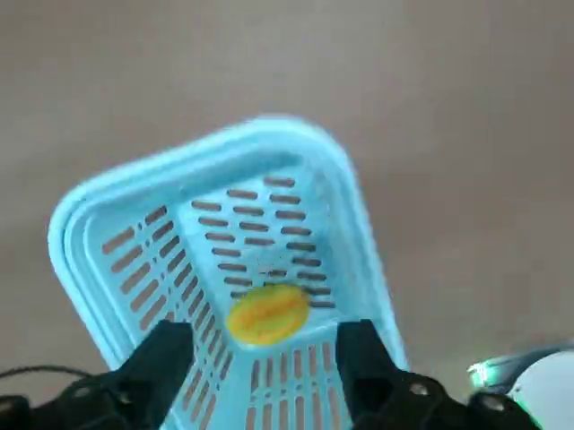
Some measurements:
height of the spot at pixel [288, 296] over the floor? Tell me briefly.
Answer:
It's 0.040 metres up.
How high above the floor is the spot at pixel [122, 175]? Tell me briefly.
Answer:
It's 0.179 metres up.
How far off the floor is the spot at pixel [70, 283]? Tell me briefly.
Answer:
It's 0.181 metres up.
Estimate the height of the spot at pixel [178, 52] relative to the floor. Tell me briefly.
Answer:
Its height is 0.000 metres.
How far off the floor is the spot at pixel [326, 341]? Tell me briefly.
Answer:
Its height is 0.024 metres.
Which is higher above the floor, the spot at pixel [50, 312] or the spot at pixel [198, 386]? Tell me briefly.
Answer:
The spot at pixel [198, 386] is higher.
